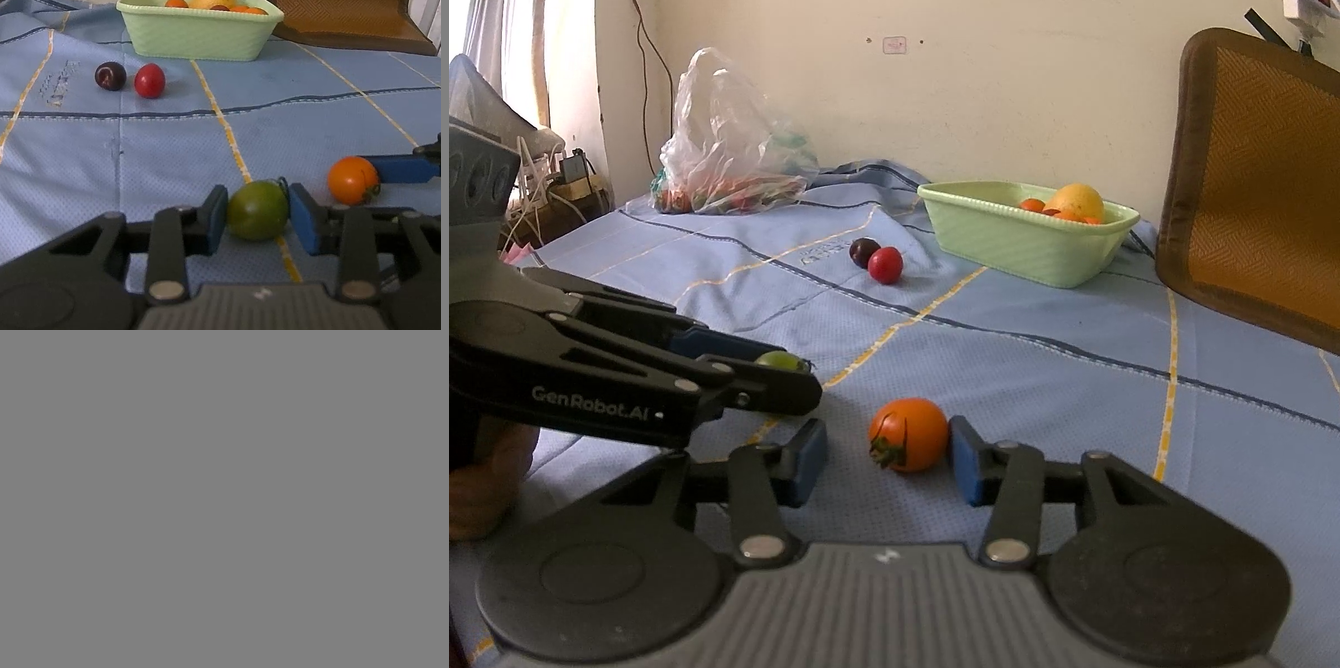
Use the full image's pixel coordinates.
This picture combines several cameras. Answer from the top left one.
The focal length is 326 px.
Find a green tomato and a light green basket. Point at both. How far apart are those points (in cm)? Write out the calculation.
Green tomato: pixel (258, 210), depth ≈ 14.5 cm
Light green basket: pixel (194, 36), depth ≈ 30.6 cm
Difference across the image ≈ 13.8 cm
Depth difference = 30.6 - 14.5 = 16.1 cm
Total distance = √(difference across the image² + depth difference²) = √(13.8² + 16.1²) = 21.2 cm
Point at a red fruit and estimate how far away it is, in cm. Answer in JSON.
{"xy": [150, 81], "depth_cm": 23.6}
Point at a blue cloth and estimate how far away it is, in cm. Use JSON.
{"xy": [58, 167], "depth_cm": 16.2}
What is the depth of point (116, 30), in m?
0.375
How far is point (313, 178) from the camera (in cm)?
20.2
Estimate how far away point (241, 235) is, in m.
0.148
